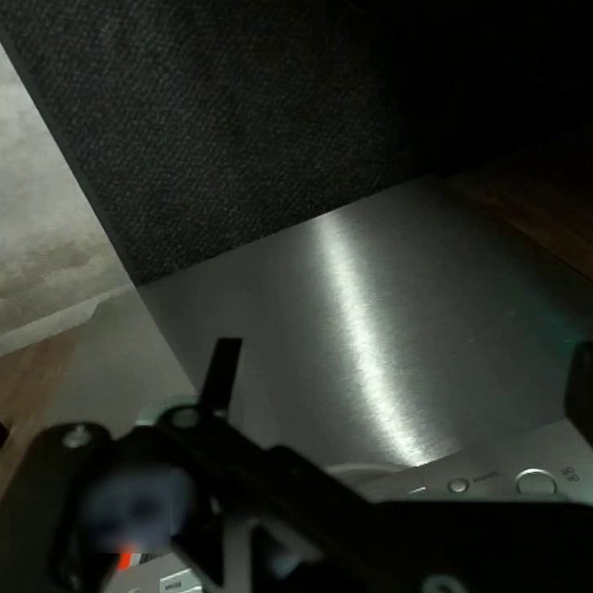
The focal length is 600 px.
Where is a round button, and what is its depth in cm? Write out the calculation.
Pixel: (534, 483)
Edges: (515, 481), (555, 481)
Apparent span = 555 - 515 = 40 px
True span: about 2.2 cm
Depth = focal length * true span / apparent span = 600 * 2.2 / 40 = 33.0 cm
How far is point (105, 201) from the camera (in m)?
1.020
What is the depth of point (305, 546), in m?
0.080
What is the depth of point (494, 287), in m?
0.583
